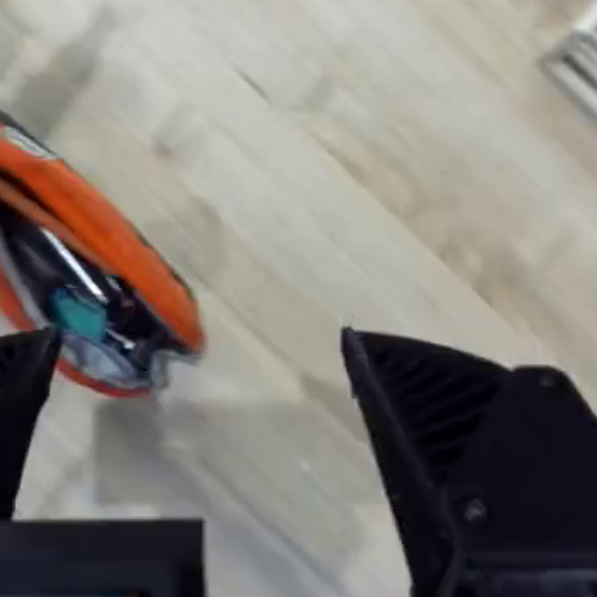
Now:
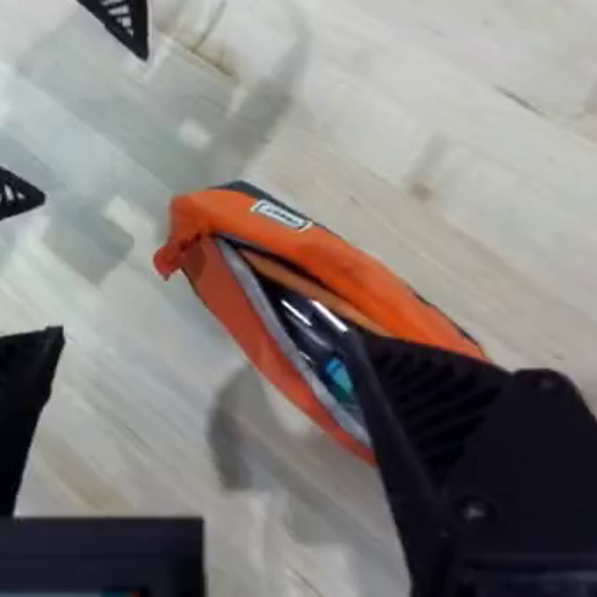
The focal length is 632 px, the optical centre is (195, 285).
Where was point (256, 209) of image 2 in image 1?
[1, 133]
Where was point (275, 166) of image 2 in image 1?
[33, 103]
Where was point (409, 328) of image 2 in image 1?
[123, 261]
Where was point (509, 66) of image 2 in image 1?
[251, 54]
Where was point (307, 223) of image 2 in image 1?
[50, 155]
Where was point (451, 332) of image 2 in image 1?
[163, 273]
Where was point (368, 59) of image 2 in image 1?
[134, 21]
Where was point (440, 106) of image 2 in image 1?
[190, 77]
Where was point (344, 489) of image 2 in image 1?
[55, 414]
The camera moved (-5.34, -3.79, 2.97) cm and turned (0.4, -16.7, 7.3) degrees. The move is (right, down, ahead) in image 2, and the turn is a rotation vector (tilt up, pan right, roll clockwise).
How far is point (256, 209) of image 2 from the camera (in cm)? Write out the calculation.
In image 1: (1, 133)
Lens distortion: small
Corrected for the turn = (1, 133) rotated by (-0.4, 16.7, -7.3) degrees = (174, 158)
Parallax in x = 174 − 256 = -82 px
Pixels from centre = 174 − 195 = -21 px
Depth = (focal length × move right − pixels from centre × move ahead) / parallax = (632 × (-5.34) − (-21) × 2.97) / (-82) = (-3374.88 − (-62.37)) / (-82) = -3312.51 / (-82) = 40.4 cm
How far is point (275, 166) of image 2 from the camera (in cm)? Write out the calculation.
In image 1: (33, 103)
Lens distortion: small
Corrected for the turn = (33, 103) rotated by (-0.4, 16.7, -7.3) degrees = (200, 124)
Parallax in x = 200 − 275 = -75 px
Pixels from centre = 200 − 195 = 5 px
Depth = (focal length × move right − pixels from centre × move ahead) / parallax = (632 × (-5.34) − 5 × 2.97) / (-75) = (-3374.88 − 14.85) / (-75) = -3389.73 / (-75) = 45.2 cm
